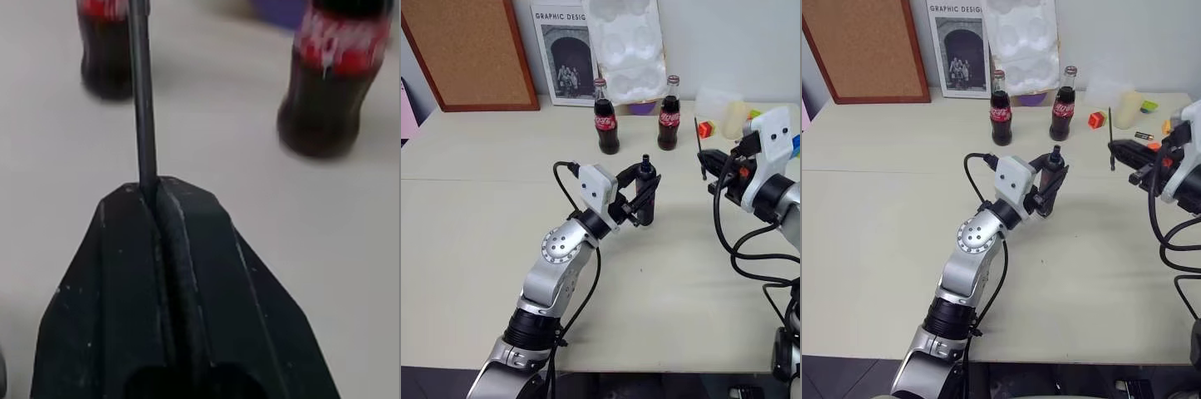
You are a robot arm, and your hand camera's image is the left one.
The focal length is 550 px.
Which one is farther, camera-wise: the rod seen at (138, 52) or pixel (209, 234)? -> rod seen at (138, 52)
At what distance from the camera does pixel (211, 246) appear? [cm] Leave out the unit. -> 7.4
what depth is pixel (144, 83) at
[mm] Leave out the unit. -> 102
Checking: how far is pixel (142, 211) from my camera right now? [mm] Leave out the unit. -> 80
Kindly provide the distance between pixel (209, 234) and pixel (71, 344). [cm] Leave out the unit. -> 2.4
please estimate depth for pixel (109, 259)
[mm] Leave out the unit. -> 70
